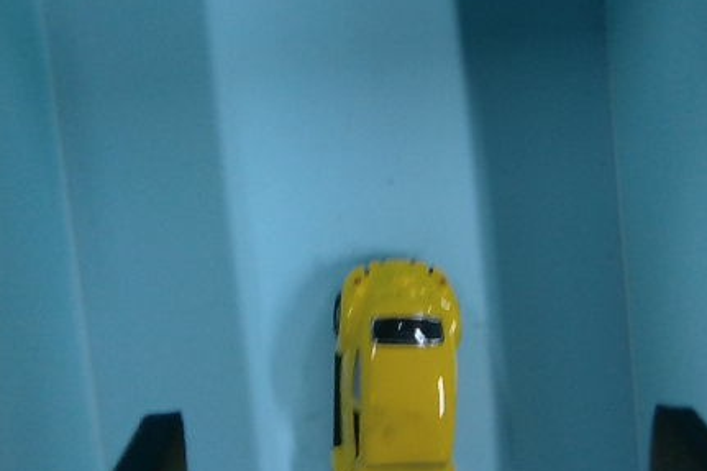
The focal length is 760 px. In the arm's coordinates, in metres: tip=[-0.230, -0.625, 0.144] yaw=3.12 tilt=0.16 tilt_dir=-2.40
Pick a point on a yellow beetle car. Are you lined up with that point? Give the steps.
Yellow beetle car: pixel (396, 317)
Where the gripper would land: (356, 323)
Gap right in the image ≈ 0.014 m
Gap up in the image ≈ 0.002 m
Image right, in the arm's axes = (cos(yaw), sin(yaw)) = (cos(3.12), sin(3.12)) = (-1.000, 0.022)
Image up, in the arm's axes = (-sin(yaw), cos(yaw)) = (-0.022, -1.000)
Move = gap right · image right + gap up · image up = 0.014 · (-1.000, 0.022) + 0.002 · (-0.022, -1.000) = (-0.014, -0.002) m
Goal = tip + move = (-0.230, -0.625) + (-0.014, -0.002) = (-0.244, -0.627) m
Distance to move = √((-0.014)² + (-0.002)²) = 0.014 m
Lined up (within 0.02 m)? 0.014 < 0.02, so yes
